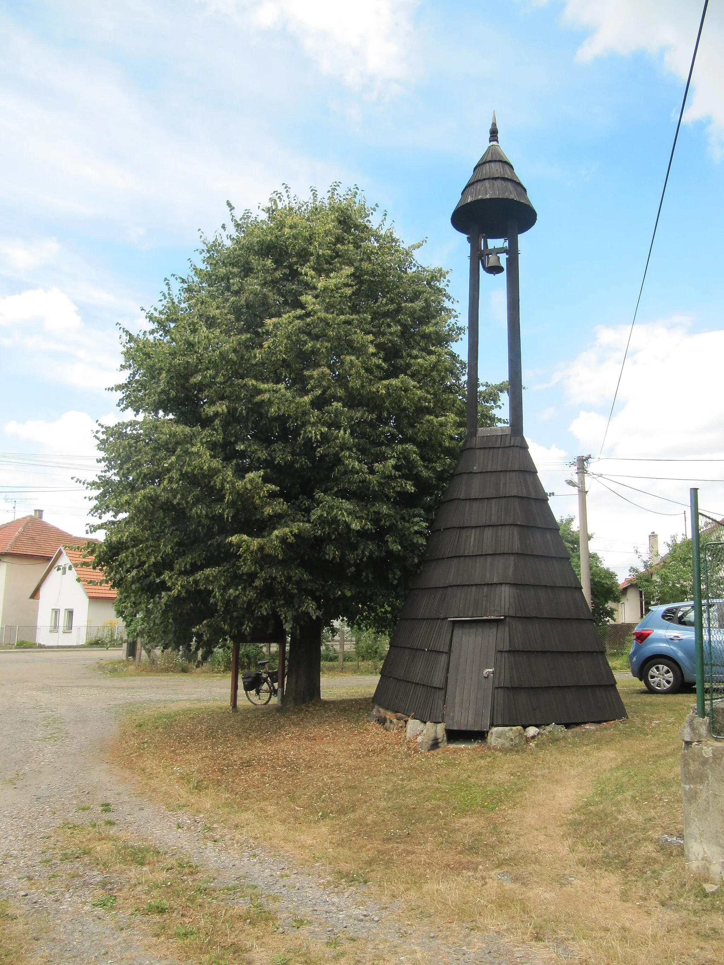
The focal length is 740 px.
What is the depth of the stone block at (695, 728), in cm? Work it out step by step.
Endpoints: (679, 736), (711, 736)
Real size ~ 24.2 cm
Size in the image = 711 - 679 = 32 px
Depth = focal length * real size / size in the image = 740 * 24.2 / 32 = 559.6 cm
